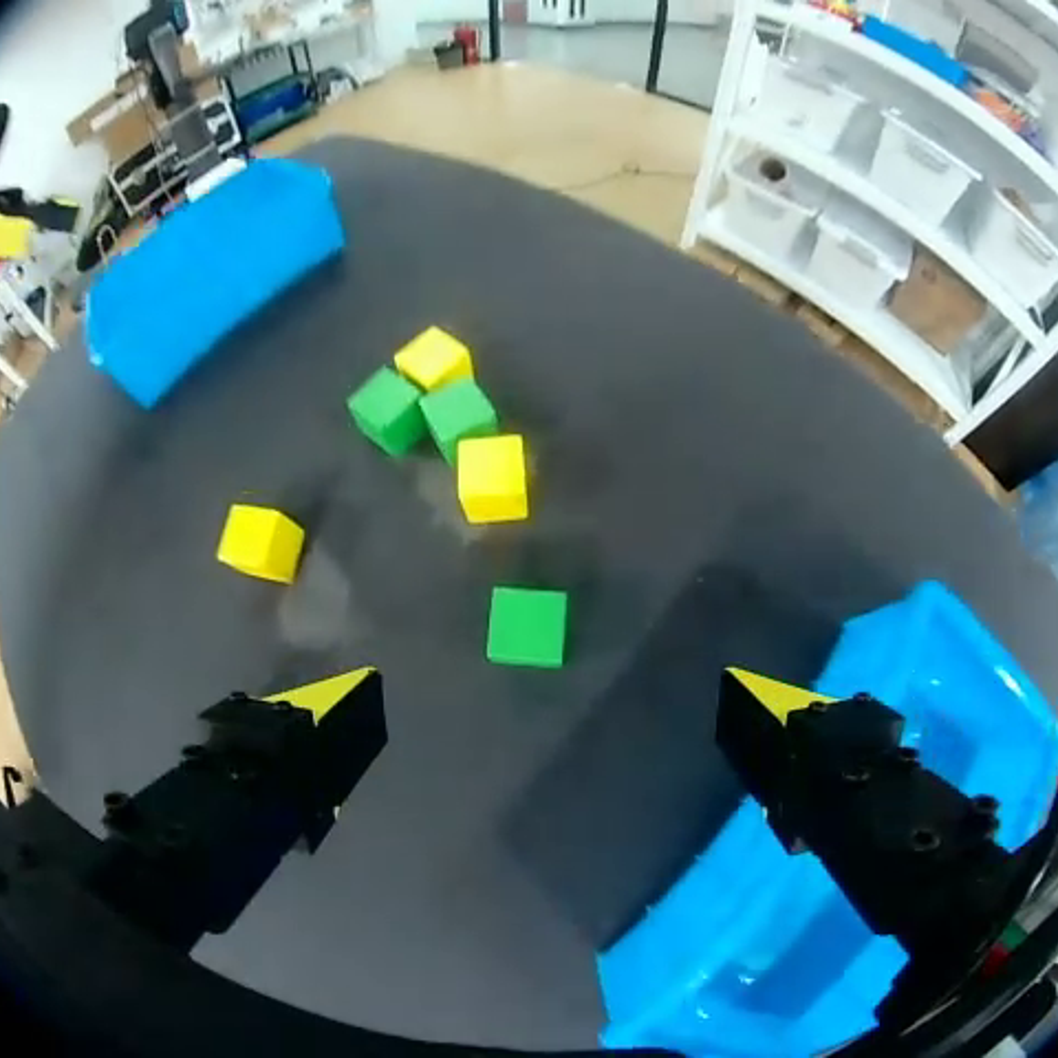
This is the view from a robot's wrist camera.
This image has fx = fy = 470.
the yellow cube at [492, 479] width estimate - 3.0 cm
